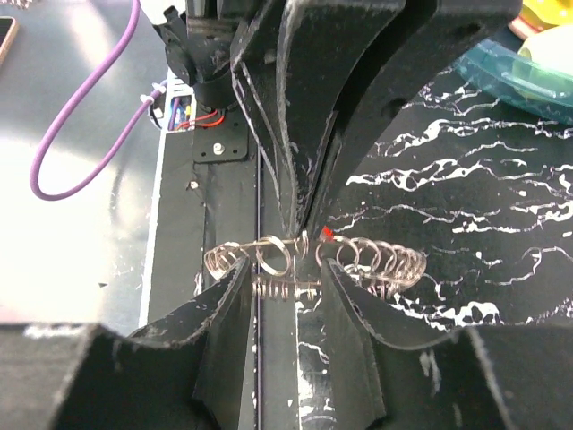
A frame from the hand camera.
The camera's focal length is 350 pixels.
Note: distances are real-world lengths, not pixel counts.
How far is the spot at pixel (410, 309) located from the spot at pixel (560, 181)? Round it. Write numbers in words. twenty-two centimetres
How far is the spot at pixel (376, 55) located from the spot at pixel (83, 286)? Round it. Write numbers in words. forty-two centimetres
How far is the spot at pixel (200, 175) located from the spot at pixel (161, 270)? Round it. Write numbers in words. twelve centimetres
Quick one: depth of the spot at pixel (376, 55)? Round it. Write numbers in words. nine centimetres
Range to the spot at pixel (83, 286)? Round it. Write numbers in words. forty centimetres
